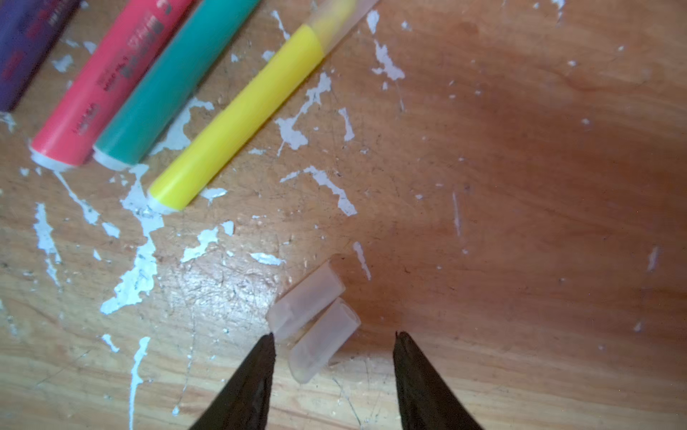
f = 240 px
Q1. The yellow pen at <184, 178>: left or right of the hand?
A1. left

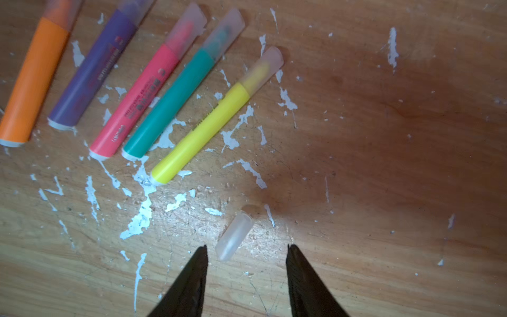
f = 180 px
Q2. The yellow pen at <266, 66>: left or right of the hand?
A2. right

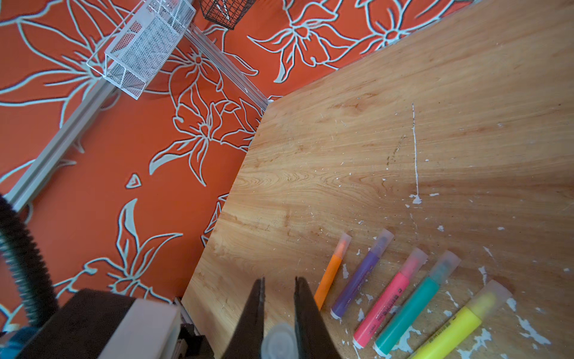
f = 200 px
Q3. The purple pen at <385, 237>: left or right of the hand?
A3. right

